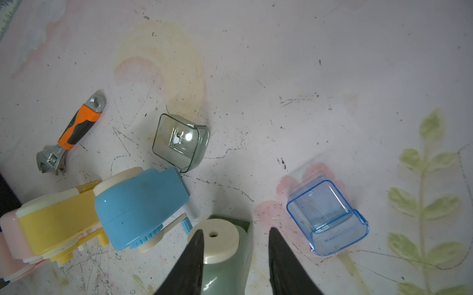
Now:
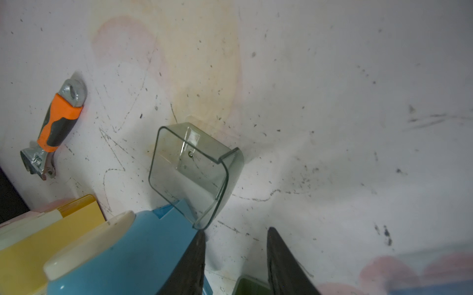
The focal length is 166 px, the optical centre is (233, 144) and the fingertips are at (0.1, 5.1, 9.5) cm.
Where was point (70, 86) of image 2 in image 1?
[95, 98]
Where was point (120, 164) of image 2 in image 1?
[126, 151]
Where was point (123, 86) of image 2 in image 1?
[134, 97]
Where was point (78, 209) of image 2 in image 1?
[91, 188]
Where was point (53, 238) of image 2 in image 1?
[73, 207]
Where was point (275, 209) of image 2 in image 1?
[229, 161]
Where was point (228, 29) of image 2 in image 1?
[198, 64]
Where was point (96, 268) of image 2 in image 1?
[125, 187]
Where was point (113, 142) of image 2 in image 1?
[123, 136]
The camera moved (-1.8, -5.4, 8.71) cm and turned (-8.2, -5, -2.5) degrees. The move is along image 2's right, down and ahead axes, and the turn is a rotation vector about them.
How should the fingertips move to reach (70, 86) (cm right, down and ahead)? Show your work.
Match in image 1: (95, 98)
Lens distortion: small
Corrected for the turn = (95, 98) rotated by (8.2, 5, 2.5) degrees = (114, 70)
Disparity in x = 114 − 70 = 44 px
Pixels from centre = 114 − 233 = -119 px
Depth = (focal length × move right − pixels from centre × move ahead) / disparity = (166 × (-1.8) − (-119) × 8.71) / 44 = (-298.8 − (-1036.49)) / 44 = 737.69 / 44 = 16.8 cm
Right of the camera ≈ -16.6 cm
Down from the camera ≈ -5.5 cm
Offset = (right, down, depth) − fingertips = (-16.6, -5.5, 16.8) − (0.1, 5.1, 9.5) = (-16.7, -10.6, 7.3) cm
If I closed now, would that point be between the fingertips? no
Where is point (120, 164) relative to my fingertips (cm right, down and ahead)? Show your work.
Match in image 1: (126, 151)
Lens distortion: small
Corrected for the turn = (126, 151) rotated by (8.2, 5, 2.5) degrees = (145, 123)
Disparity in y = 123 − 164 = -41 px
Pixels from centre = 123 − 144 = -21 px
Depth = (focal length × move down − pixels from centre × move ahead) / disparity = (166 × (-5.4) − (-21) × 8.71) / (-41) = (-896.4 − (-182.91)) / (-41) = -713.49 / (-41) = 17.4 cm
Right of the camera = (x − centre x) × depth / focal length = (120 − 233) × 17.4 / 166 = -11.8 cm
Down from the camera = (y − centre y) × depth / focal length = (164 − 144) × 17.4 / 166 = 2.1 cm
Offset = (right, down, depth) − fingertips = (-11.8, 2.1, 17.4) − (0.1, 5.1, 9.5) = (-11.9, -3.0, 7.9) cm
If I closed now, would that point be between the fingertips? no
